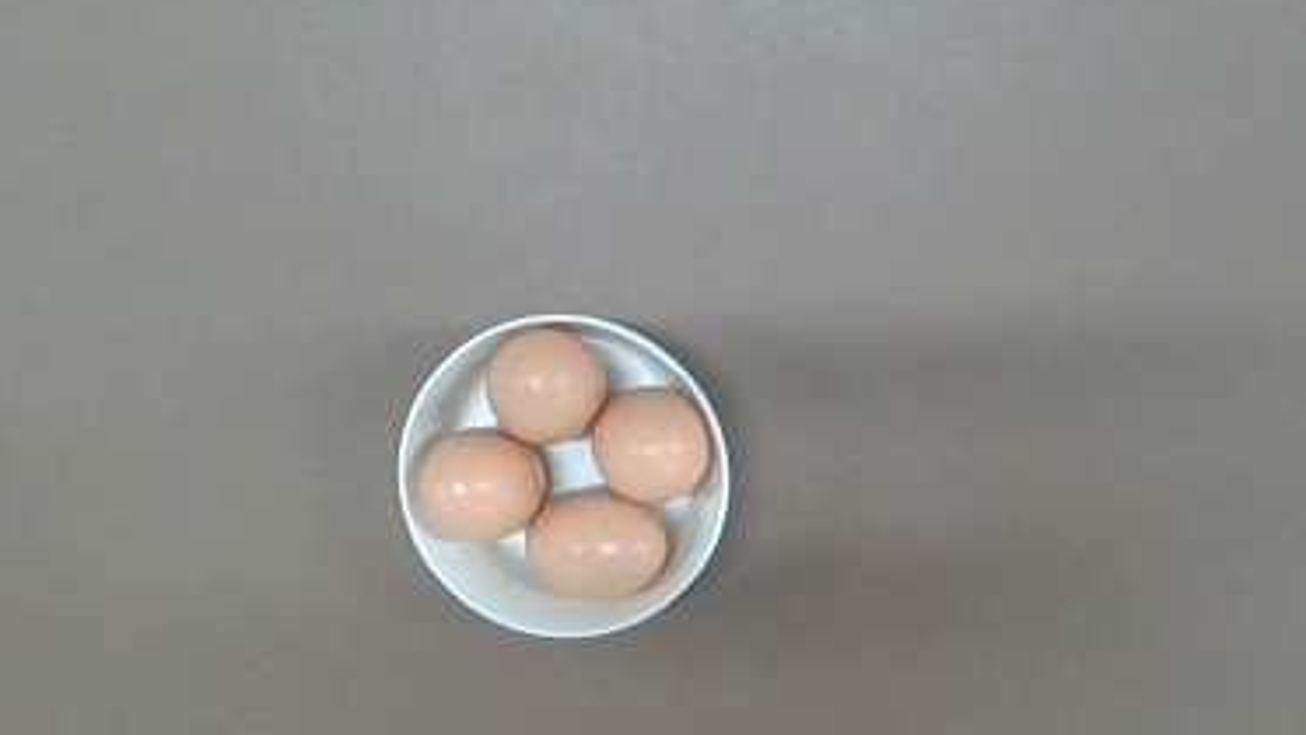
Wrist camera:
- Let's figure out how wide the brown egg @ (589, 547) is.
- 5.1 cm
